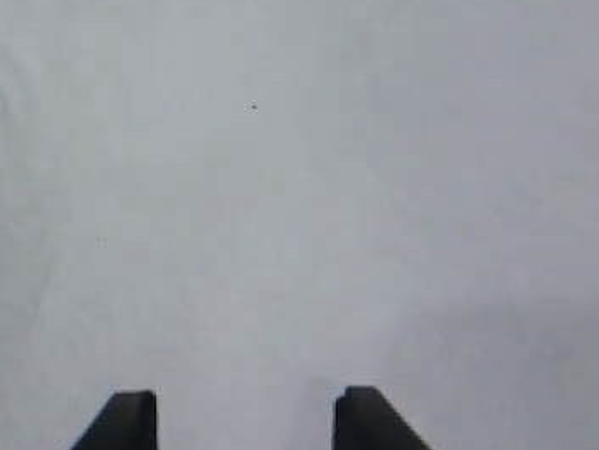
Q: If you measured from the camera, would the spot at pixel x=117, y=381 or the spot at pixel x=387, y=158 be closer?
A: spot at pixel x=117, y=381
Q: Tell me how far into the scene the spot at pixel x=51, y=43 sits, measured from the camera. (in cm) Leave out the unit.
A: 29.9
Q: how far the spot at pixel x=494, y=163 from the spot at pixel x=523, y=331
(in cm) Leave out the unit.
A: 5.6
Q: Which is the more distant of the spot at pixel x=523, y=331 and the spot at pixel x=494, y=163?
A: spot at pixel x=494, y=163
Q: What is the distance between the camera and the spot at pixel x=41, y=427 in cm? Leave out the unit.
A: 20.7
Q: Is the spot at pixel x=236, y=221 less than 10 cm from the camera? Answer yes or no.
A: no
